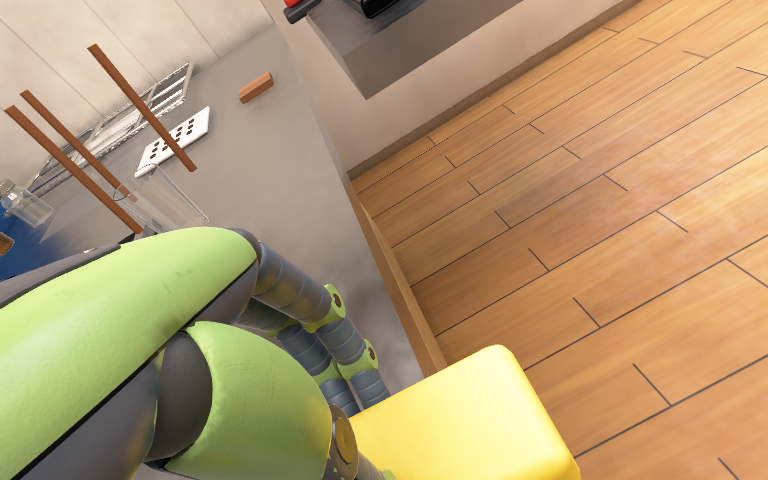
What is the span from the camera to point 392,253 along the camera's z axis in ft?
5.10

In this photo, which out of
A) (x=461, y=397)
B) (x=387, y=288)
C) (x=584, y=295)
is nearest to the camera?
(x=461, y=397)

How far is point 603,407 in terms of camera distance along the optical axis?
101.2cm

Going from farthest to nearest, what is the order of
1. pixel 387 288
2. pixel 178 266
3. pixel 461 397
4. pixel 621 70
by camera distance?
pixel 621 70
pixel 387 288
pixel 461 397
pixel 178 266

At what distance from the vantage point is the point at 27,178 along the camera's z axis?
3.938 ft

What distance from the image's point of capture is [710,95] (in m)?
1.48

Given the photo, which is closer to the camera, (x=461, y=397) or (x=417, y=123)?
(x=461, y=397)

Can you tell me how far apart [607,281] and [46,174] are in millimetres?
1645

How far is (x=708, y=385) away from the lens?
94.7cm

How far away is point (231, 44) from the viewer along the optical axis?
1147 millimetres

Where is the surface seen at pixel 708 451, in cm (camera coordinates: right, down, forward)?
(67.8, 44.2, 87.5)

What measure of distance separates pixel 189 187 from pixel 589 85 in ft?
5.84

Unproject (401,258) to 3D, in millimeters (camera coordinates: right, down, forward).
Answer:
(69, 73, 1653)

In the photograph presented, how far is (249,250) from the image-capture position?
11.6 cm

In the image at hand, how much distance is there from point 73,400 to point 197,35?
4.211ft

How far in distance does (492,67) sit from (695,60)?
2.663 ft

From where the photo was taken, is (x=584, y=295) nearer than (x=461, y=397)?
No

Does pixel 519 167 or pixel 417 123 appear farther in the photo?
pixel 417 123

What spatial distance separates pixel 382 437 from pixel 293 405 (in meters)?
0.10

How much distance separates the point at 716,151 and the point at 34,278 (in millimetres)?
1702

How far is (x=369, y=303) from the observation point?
0.32 metres

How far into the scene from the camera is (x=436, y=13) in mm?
645

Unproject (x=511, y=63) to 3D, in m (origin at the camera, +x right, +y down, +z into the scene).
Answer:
(0.628, -0.869, 2.060)
